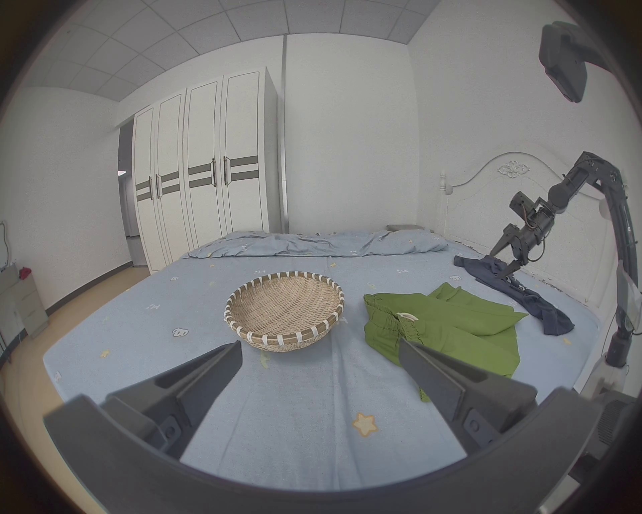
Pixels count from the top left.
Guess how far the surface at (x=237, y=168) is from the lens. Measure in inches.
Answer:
Somewhere near 48.5 in.
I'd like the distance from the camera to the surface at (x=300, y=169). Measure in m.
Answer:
Approximately 1.722 m.
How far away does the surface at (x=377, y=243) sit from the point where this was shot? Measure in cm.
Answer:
Roughly 94.7 cm from the viewpoint.
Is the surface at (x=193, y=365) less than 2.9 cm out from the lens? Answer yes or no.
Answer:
No
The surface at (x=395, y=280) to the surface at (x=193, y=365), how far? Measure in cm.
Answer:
About 65.1 cm.
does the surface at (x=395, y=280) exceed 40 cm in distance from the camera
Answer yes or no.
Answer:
Yes
